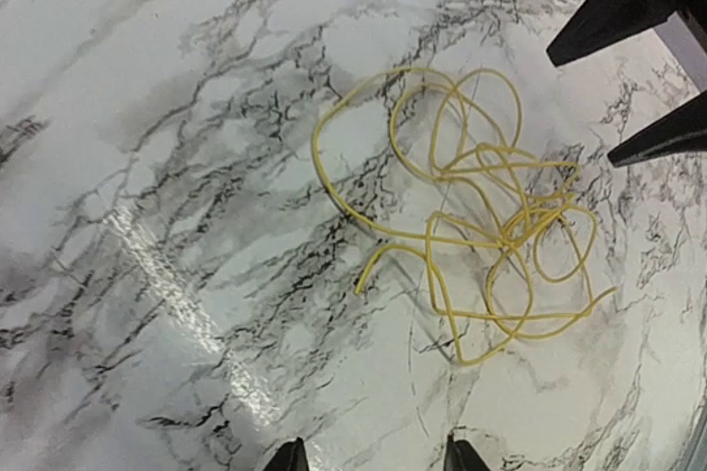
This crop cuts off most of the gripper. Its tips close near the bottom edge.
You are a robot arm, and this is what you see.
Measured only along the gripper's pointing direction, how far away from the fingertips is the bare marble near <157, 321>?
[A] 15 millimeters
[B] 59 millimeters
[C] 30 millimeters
B
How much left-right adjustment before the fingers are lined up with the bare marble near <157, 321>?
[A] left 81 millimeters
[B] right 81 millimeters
A
